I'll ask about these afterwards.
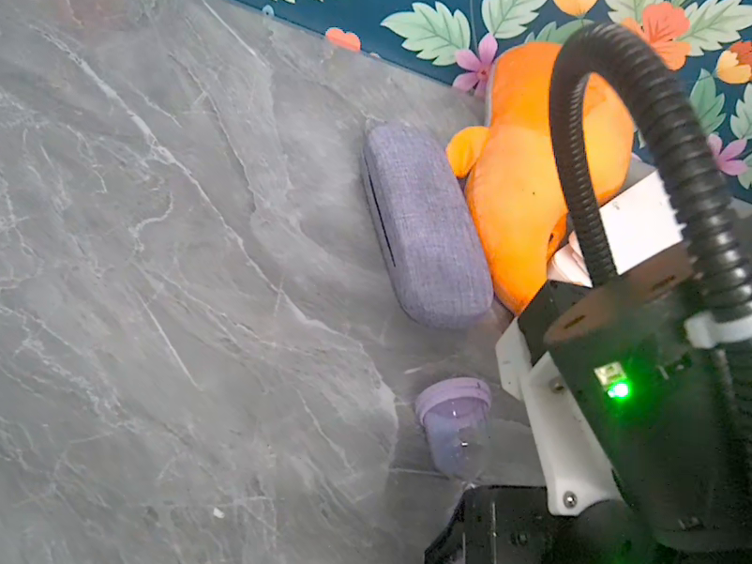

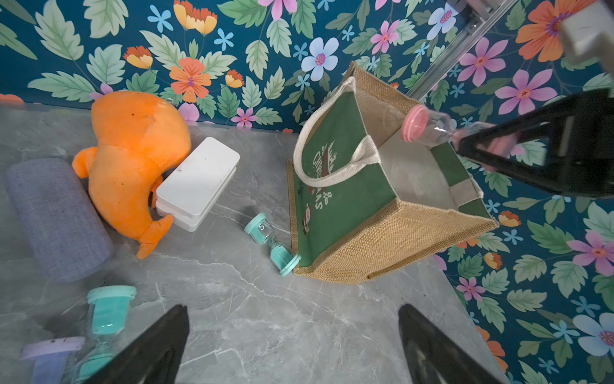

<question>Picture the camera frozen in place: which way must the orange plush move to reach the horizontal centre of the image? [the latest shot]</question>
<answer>right</answer>
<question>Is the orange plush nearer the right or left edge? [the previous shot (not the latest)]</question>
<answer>right</answer>
